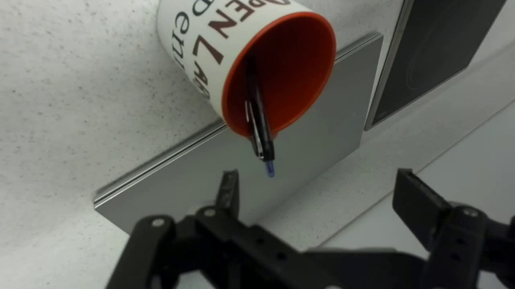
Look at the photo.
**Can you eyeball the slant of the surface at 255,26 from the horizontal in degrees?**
86

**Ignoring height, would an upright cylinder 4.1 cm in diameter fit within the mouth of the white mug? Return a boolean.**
True

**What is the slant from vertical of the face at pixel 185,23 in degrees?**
0

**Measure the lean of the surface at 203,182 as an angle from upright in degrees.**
89

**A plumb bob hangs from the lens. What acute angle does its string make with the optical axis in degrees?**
56

